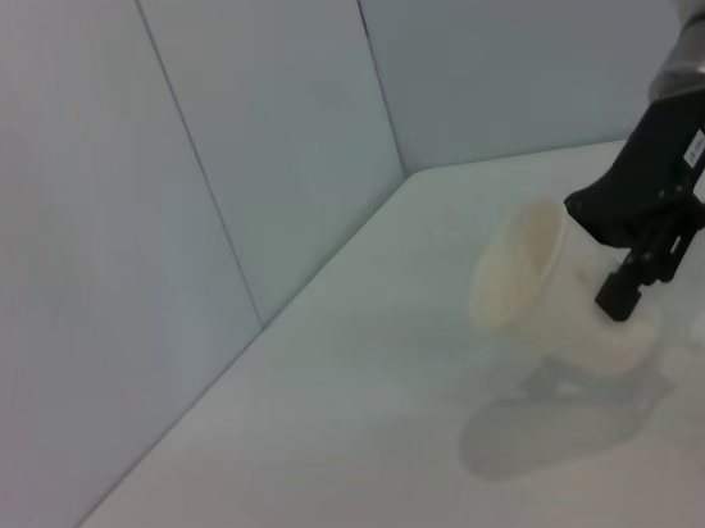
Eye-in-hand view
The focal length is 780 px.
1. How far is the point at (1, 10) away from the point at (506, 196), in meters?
It's about 0.516 meters.
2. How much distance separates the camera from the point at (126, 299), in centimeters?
55.6 centimeters from the camera.
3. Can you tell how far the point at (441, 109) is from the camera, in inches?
Roughly 36.7 inches.
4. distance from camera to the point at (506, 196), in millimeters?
Roughly 826 millimeters from the viewpoint.
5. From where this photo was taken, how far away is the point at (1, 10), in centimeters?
48.3 centimeters.
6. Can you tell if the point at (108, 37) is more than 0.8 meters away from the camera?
No
